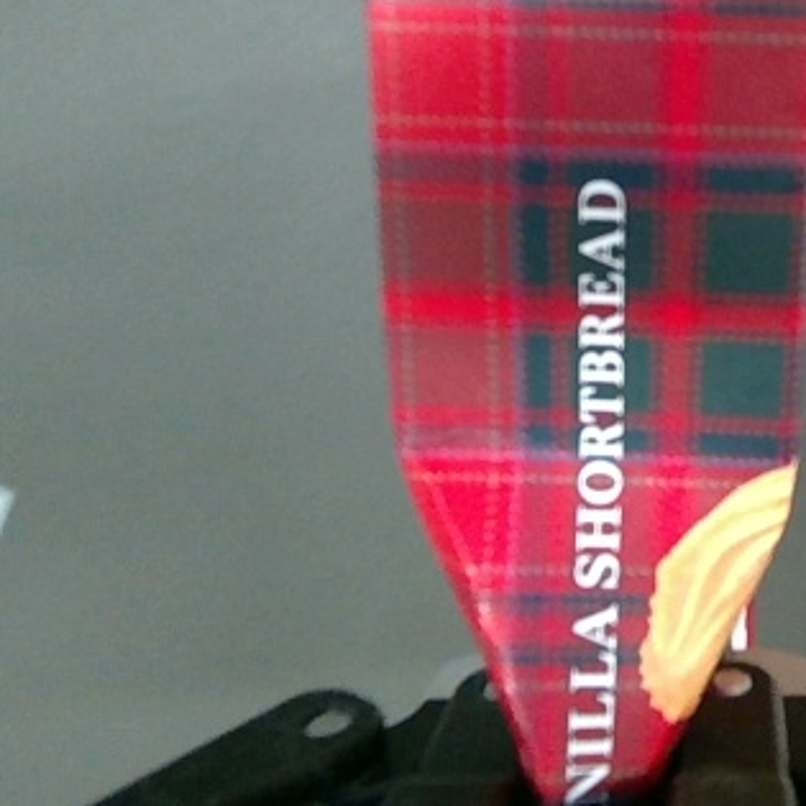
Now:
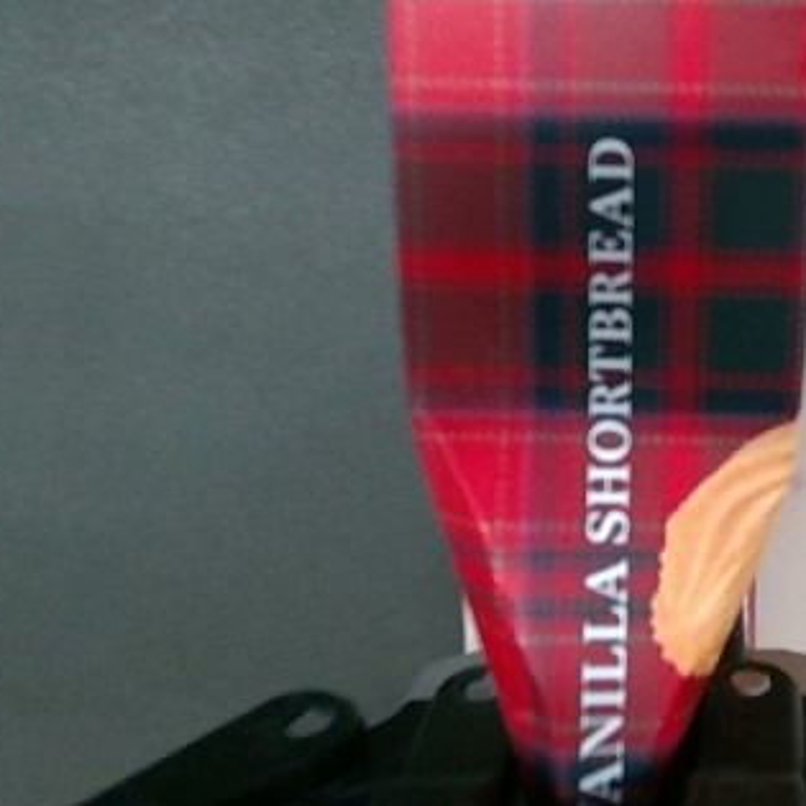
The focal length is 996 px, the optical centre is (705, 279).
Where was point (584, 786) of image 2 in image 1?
moved
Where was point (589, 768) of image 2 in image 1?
moved
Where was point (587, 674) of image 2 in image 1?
moved
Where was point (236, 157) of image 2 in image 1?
out of view
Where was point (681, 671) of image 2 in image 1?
moved
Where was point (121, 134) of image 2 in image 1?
out of view
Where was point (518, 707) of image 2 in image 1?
on the gripper
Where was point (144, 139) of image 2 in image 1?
out of view
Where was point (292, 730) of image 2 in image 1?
on the gripper
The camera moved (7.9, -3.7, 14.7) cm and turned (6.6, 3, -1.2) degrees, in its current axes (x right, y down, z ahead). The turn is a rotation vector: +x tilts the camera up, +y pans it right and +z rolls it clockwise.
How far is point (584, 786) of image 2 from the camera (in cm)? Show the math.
Match in image 1: it moved, so can't triangulate
Estimated depth ≈ 10.0 cm
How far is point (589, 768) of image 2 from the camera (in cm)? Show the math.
Match in image 1: it moved, so can't triangulate
Estimated depth ≈ 9.9 cm
